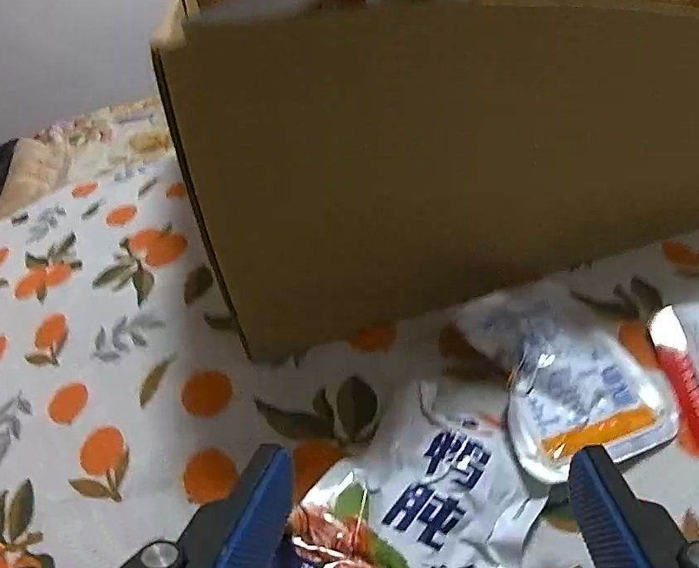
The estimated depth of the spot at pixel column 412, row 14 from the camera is 11.6 cm.
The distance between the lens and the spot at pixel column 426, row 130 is 14.2 cm.
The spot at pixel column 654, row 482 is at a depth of 13.4 cm.
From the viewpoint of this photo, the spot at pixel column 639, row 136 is 16.7 cm away.
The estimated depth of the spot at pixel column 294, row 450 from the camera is 16.2 cm.
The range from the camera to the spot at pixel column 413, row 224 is 16.6 cm.
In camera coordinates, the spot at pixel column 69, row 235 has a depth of 27.8 cm.
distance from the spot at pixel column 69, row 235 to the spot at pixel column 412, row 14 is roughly 25.0 cm
